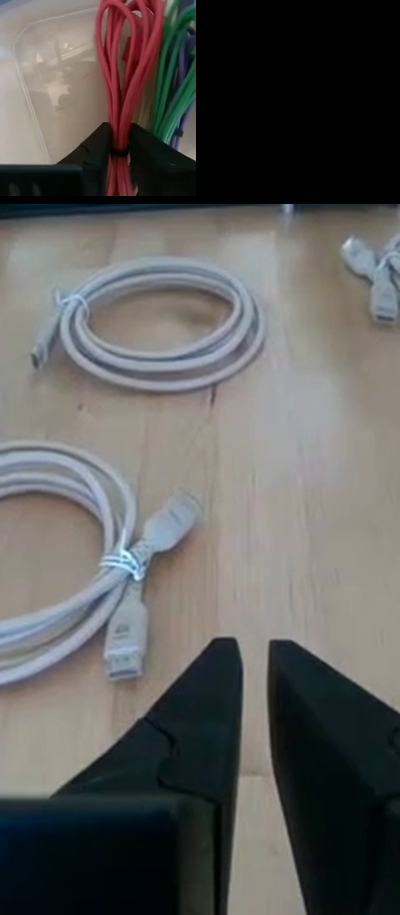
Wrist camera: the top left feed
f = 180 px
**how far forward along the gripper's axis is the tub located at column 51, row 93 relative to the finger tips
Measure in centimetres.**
approx. 0.9 cm

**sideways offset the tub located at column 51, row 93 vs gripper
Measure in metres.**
0.042 m to the left

